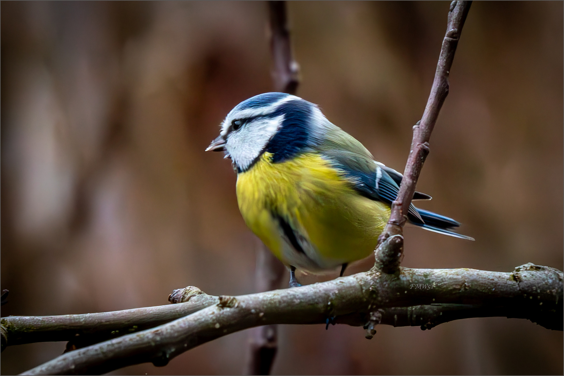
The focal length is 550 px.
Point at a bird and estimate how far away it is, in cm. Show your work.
Location: (311, 185)
Endpoints: (225, 119), (471, 239)
Span in the image = sqrt((471 - 225)^2 + (239 - 119)^2) = 274 px
Real span: about 10.4 cm
Depth = focal length * real span / span in the image = 550 * 10.4 / 274 = 20.9 cm
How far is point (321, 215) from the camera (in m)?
0.198
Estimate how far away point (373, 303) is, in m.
0.170
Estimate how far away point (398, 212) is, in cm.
17.2
